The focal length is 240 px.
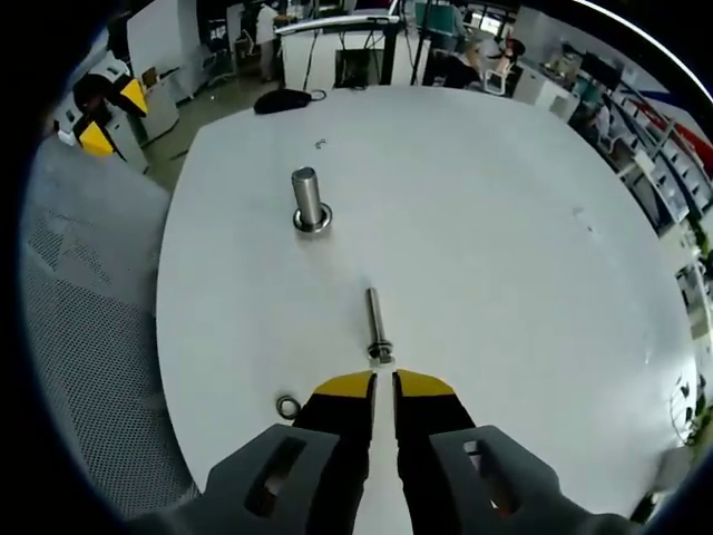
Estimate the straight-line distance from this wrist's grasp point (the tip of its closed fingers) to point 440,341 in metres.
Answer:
0.062

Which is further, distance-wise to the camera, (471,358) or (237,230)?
(237,230)

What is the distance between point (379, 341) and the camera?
16.6cm

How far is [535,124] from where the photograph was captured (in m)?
0.448

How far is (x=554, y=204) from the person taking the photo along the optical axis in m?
0.275

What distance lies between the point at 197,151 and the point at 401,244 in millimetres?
379

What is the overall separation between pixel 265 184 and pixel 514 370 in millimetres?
317

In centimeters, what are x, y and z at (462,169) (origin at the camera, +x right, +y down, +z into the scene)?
(11.7, -12.9, 27.9)

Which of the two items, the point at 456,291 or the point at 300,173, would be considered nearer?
the point at 300,173

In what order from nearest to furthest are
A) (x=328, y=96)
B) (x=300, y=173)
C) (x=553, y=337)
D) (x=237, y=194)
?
(x=300, y=173), (x=553, y=337), (x=237, y=194), (x=328, y=96)

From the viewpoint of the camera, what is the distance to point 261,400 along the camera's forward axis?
14.1 cm

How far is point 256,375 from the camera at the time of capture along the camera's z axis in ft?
0.493

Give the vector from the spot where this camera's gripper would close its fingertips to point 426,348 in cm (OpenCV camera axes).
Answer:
(2.8, 0.6, 4.4)

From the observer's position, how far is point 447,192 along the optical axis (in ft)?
0.833

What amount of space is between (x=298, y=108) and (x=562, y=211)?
1.570ft

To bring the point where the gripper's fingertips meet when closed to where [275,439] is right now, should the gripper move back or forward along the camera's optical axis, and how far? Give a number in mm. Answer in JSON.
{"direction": "back", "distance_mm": 76}

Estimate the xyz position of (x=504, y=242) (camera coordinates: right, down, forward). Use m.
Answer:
(0.140, -0.027, 0.227)

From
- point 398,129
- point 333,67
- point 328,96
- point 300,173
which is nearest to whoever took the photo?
point 300,173

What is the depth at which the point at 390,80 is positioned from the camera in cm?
59.6

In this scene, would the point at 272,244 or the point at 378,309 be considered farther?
the point at 272,244

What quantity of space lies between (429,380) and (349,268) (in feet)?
0.410

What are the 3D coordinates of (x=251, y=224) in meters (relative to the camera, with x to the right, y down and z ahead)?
(-0.125, -0.044, 0.214)

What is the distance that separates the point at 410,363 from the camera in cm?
16.5

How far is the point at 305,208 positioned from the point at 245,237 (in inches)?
3.02

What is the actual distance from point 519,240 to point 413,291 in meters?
0.146

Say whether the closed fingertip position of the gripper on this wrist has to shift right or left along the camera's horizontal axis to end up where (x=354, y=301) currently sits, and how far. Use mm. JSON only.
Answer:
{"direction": "left", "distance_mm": 27}

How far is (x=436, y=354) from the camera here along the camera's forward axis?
16.9 centimetres
